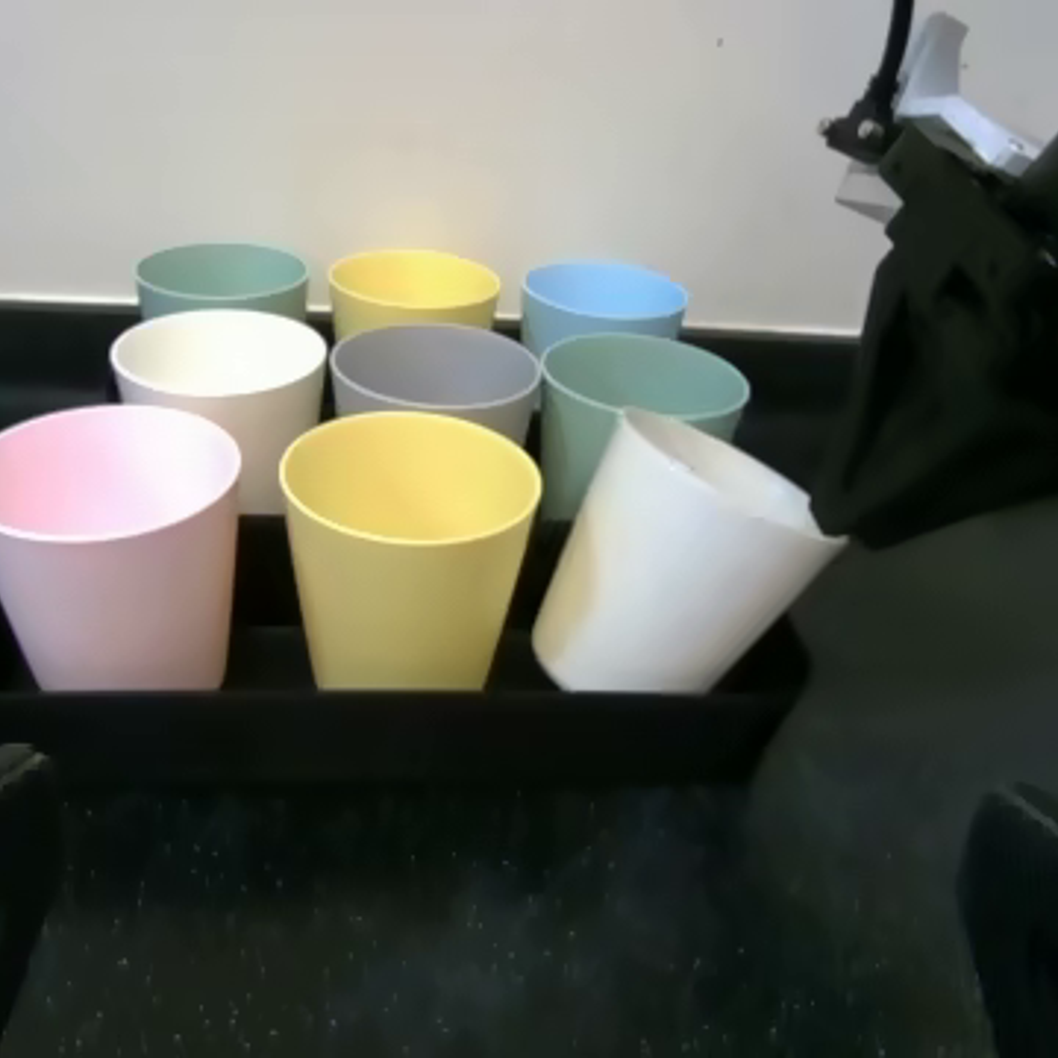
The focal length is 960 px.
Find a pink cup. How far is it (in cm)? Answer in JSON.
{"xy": [104, 545], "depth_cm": 23.5}
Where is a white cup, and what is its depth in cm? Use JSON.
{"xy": [674, 559], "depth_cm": 25.7}
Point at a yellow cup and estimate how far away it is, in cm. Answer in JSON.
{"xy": [409, 545], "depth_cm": 24.0}
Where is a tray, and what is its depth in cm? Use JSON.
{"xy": [339, 721], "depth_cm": 26.6}
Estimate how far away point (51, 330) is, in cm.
47.9
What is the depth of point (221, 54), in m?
0.421
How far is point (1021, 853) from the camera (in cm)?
8.5
